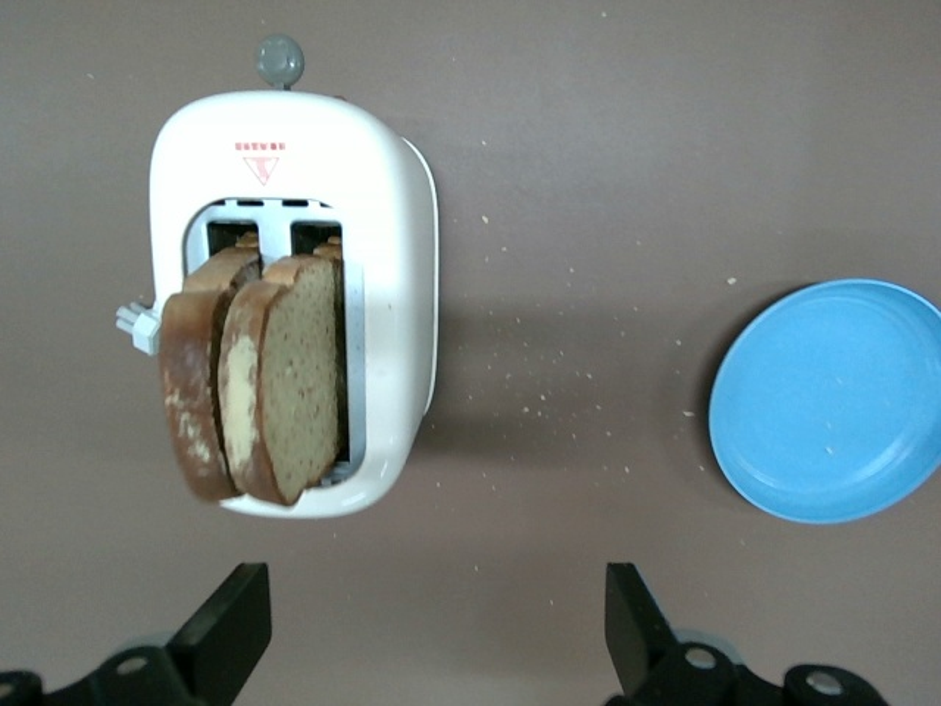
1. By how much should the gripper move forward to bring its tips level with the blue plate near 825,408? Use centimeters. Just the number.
29.3
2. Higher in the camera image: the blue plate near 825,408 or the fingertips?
The blue plate near 825,408.
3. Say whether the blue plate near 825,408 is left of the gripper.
No.
